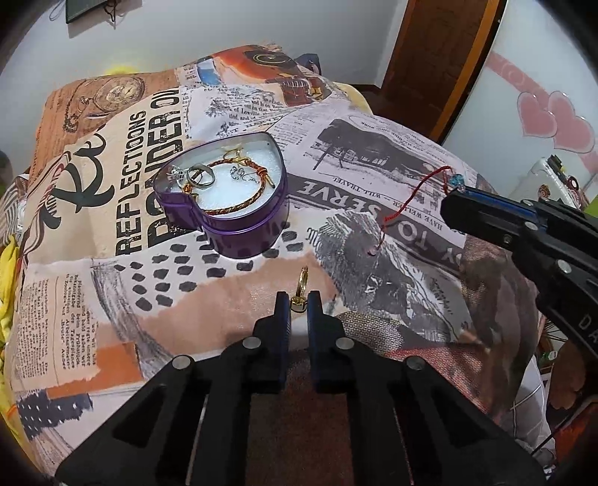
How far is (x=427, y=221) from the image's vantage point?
0.16 m

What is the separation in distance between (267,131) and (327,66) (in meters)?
1.74

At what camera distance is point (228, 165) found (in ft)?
0.54

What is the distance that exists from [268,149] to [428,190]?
14.5 centimetres

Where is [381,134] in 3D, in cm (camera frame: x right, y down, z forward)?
(9.5, -12.4, 23.5)

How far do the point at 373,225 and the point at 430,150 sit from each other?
0.17m

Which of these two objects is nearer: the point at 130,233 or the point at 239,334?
the point at 239,334

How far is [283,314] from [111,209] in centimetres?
17.5

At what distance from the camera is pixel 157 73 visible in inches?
17.43

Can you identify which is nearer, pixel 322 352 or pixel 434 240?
pixel 322 352

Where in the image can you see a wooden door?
(434, 56)

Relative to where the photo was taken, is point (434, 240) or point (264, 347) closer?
point (264, 347)

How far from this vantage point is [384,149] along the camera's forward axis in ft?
0.71

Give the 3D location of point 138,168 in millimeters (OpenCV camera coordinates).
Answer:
(-159, -72, 177)

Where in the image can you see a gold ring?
(301, 284)

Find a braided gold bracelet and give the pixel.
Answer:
(239,202)

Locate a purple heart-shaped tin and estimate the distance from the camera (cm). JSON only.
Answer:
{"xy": [239, 228], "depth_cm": 12.4}

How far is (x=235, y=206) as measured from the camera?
136 mm

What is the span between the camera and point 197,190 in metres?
0.15

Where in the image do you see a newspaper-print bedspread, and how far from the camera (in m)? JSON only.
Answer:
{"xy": [374, 157], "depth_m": 0.206}

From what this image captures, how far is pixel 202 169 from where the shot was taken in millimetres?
159

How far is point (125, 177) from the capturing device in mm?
170
